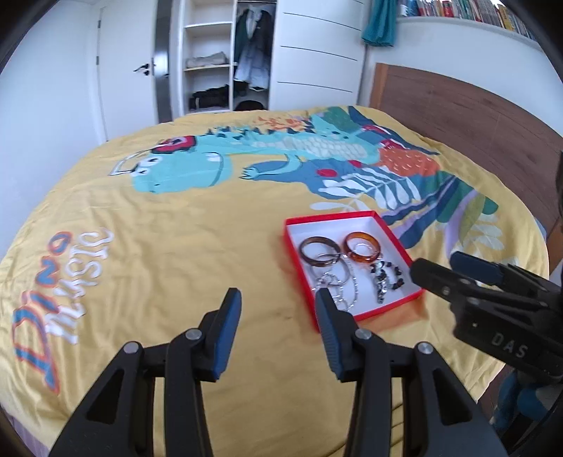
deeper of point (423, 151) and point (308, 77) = point (308, 77)
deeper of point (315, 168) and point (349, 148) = point (349, 148)
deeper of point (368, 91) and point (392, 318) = point (368, 91)
